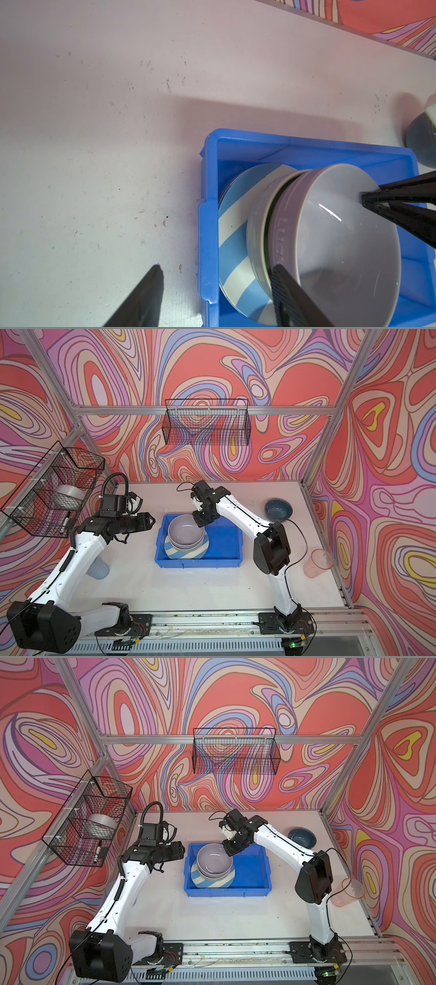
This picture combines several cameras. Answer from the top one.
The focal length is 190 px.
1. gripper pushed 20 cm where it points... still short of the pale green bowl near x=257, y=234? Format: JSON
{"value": false}
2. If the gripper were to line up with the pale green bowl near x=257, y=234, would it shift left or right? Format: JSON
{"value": "right"}
